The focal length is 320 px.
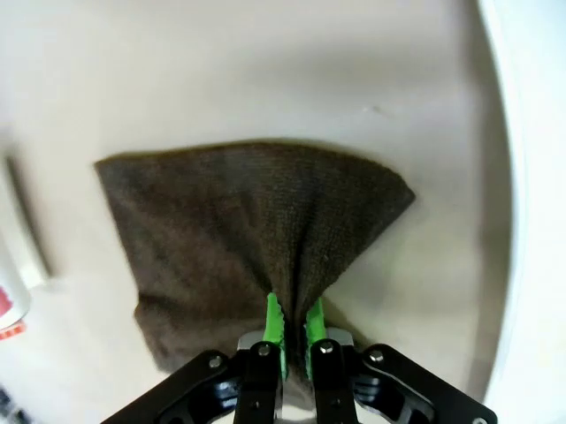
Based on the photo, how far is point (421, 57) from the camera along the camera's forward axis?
0.387 ft

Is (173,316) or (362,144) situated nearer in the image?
(362,144)

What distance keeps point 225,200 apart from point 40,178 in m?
0.152

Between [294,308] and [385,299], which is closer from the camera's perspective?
[294,308]

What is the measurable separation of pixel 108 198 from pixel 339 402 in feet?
0.524

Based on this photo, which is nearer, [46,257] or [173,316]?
[173,316]

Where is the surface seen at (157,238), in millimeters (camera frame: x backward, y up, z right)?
(-159, -10, -65)

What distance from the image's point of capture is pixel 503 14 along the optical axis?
0.099 m

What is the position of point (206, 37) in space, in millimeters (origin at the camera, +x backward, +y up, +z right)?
(-131, 84, -35)

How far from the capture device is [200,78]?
139 mm

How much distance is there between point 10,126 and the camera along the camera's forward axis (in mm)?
173

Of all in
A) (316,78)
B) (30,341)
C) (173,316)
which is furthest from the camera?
(30,341)

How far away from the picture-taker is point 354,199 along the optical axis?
0.425 ft

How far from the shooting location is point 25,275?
17.9cm

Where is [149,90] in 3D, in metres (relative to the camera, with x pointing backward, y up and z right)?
(-0.145, 0.065, -0.067)

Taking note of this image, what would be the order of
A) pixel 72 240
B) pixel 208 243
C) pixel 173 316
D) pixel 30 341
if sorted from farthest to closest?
1. pixel 30 341
2. pixel 72 240
3. pixel 173 316
4. pixel 208 243

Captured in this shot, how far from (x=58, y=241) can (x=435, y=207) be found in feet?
0.803

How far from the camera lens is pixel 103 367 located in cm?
24.8

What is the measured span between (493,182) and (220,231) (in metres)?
0.131

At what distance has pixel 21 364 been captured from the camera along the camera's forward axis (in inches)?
12.74

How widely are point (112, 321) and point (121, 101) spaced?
163 mm

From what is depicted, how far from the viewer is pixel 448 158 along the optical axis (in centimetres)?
13.0

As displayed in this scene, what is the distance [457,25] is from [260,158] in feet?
0.356
